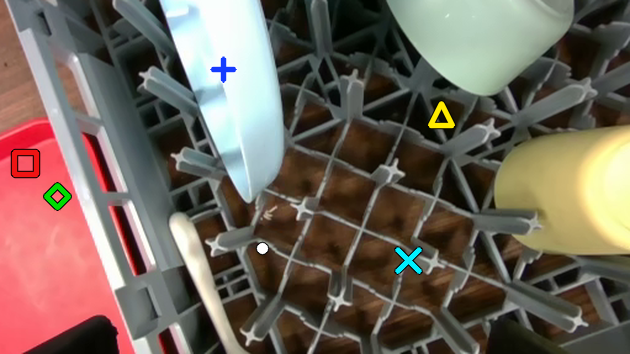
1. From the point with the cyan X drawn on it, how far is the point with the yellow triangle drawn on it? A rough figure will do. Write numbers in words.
eleven centimetres
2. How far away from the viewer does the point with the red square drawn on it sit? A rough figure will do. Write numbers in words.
thirty-three centimetres
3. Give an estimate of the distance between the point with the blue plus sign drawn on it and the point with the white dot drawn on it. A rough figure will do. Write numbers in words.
twenty centimetres
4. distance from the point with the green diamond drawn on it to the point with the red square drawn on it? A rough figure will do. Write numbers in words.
four centimetres
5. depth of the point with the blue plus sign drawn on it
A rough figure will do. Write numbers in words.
thirteen centimetres
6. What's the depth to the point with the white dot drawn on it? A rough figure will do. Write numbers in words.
thirty-one centimetres
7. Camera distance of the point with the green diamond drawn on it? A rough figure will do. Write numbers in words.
thirty-three centimetres
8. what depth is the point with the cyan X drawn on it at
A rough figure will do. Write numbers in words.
twenty-nine centimetres
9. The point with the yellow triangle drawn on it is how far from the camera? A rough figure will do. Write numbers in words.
thirty centimetres
